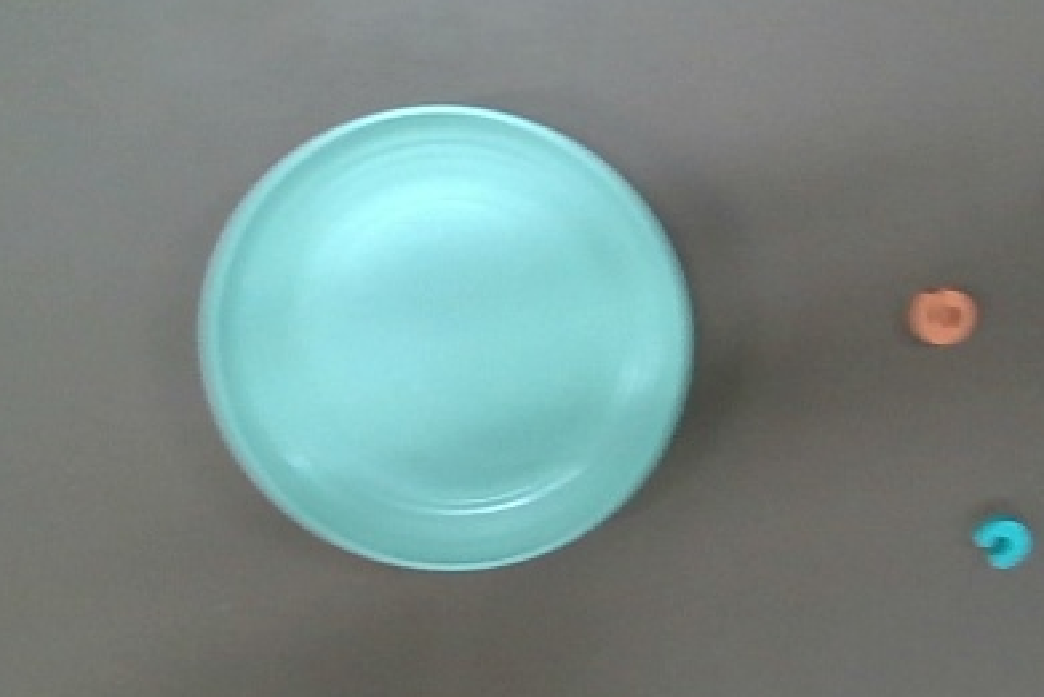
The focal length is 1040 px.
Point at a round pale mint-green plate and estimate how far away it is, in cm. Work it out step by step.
Location: (447, 340)
Endpoints: (198, 339), (690, 339)
Apparent size = 690 - 198 = 492 px
Actual size ~ 20.2 cm
Depth = focal length * actual size / apparent size = 1040 * 20.2 / 492 = 42.7 cm
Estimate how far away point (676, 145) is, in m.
0.435
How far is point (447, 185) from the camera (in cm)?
42.5
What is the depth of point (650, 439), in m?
0.447
